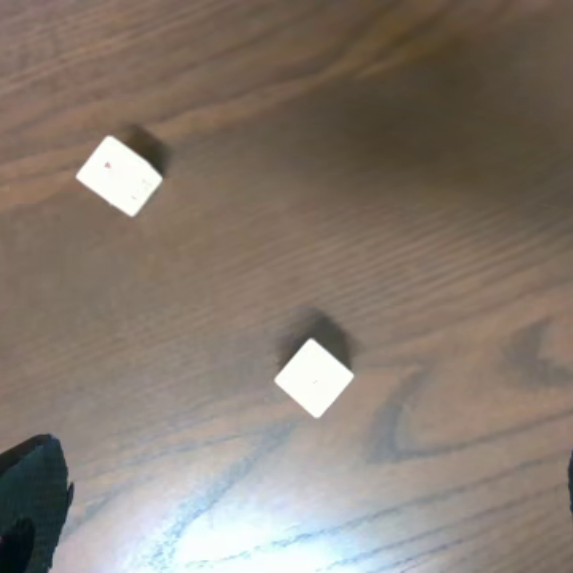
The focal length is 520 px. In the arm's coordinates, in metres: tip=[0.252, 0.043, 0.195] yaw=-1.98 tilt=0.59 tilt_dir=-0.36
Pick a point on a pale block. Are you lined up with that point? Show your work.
Pale block: pixel (312, 379)
Going straight down, the gripper lands at: (322, 405)
Offset right in the image ~ -0.006 m
Offset up in the image ~ 0.014 m
Image right, in the arm's axes = (cos(yaw), sin(yaw)) = (cos(-1.98), sin(-1.98)) = (-0.398, -0.917)
Image up, in the arm's axes = (-sin(yaw), cos(yaw)) = (0.917, -0.398)
Move = offset right * image right + offset up * image up = -0.006 * (-0.398, -0.917) + 0.014 * (0.917, -0.398) = (0.015, 0.000) m
New position = tip + move = (0.252, 0.043) + (0.015, 0.000) = (0.267, 0.043) m
Distance to move = sqrt(0.015**2 + 0.000**2) = 0.015 m
Lined up (within 0.02 m)? 0.015 < 0.02, so yes
